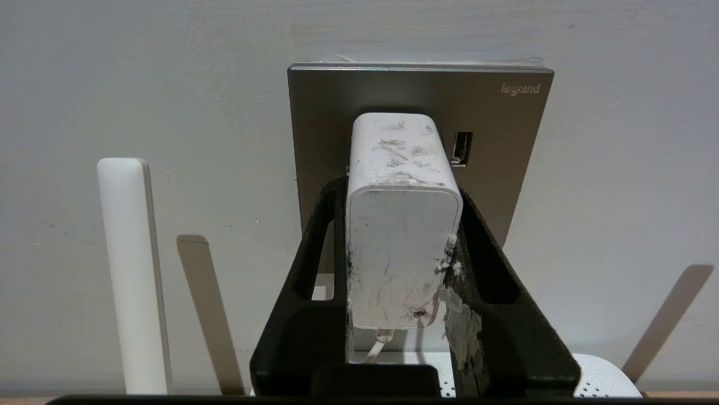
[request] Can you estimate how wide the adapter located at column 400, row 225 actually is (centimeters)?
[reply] 3.0 centimeters.
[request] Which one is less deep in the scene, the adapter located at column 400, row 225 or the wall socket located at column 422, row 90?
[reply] The adapter.
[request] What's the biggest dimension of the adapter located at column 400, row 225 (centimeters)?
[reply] 7.2 centimeters.
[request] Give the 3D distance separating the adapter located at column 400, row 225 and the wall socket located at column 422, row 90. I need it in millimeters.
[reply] 53 millimeters.
